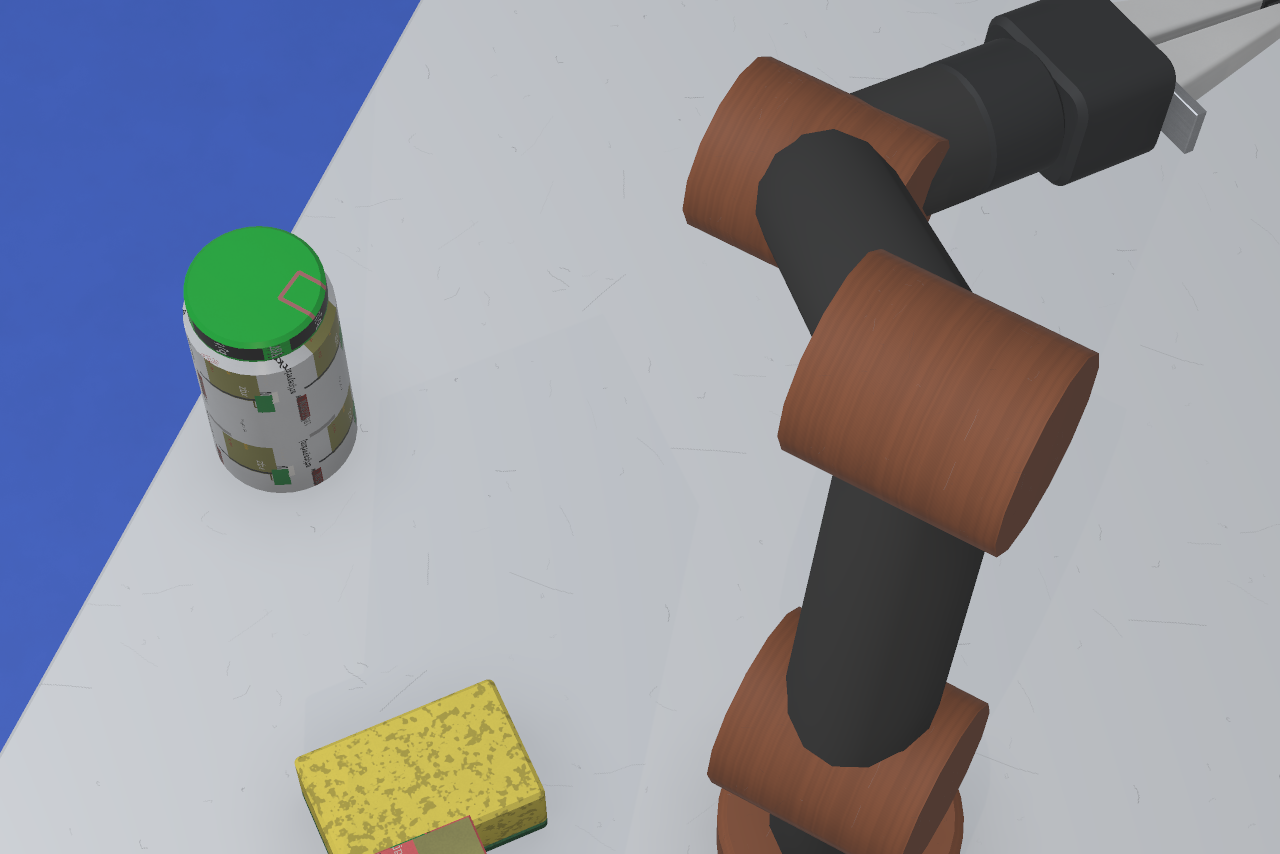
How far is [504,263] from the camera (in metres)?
1.60

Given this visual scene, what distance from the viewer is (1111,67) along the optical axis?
1473 millimetres

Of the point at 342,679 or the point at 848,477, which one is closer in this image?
the point at 848,477

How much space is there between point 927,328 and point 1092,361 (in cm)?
6.1

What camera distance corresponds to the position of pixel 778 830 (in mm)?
1412

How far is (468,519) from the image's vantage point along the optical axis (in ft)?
5.04

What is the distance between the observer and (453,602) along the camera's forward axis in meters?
1.52

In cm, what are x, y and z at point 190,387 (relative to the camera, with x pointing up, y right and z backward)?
(3.0, -34.6, -262.5)

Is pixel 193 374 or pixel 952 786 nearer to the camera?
pixel 952 786

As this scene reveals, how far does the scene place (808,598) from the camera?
128.5 centimetres

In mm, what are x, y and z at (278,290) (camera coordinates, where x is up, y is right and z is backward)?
(58, -153, -1438)

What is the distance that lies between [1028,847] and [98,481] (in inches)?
50.16

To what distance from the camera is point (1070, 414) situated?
1191 millimetres

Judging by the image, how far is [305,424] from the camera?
1.49m

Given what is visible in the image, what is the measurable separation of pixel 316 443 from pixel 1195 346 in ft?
1.34

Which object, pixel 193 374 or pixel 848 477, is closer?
pixel 848 477

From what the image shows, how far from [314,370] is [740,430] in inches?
8.34
